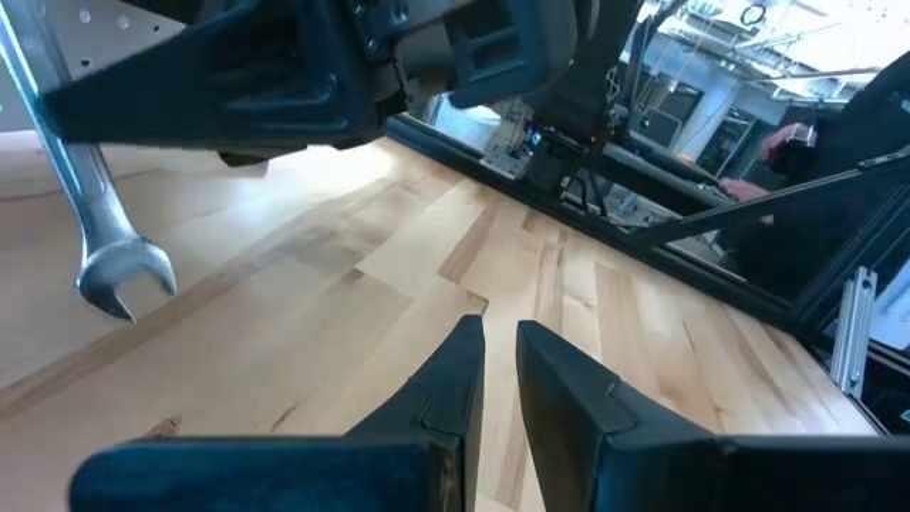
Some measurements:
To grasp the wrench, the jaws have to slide left.
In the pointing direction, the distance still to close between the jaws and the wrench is 23 millimetres.
